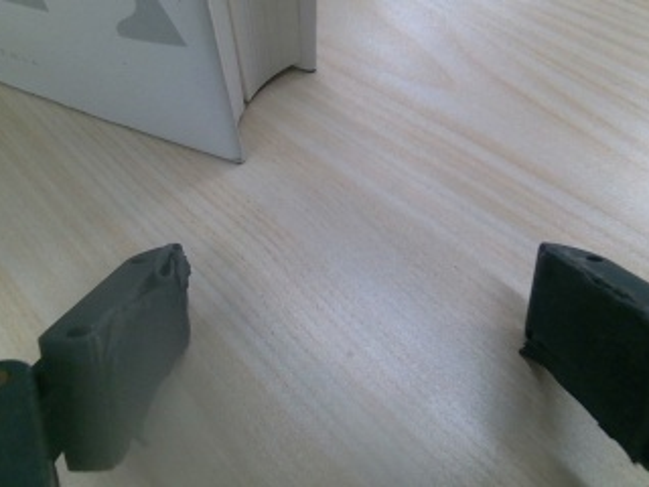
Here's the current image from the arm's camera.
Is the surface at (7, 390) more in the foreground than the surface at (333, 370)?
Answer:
Yep
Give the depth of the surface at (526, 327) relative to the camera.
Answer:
It's roughly 4.1 inches from the lens.
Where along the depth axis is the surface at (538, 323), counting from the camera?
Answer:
Maybe 3.5 inches.
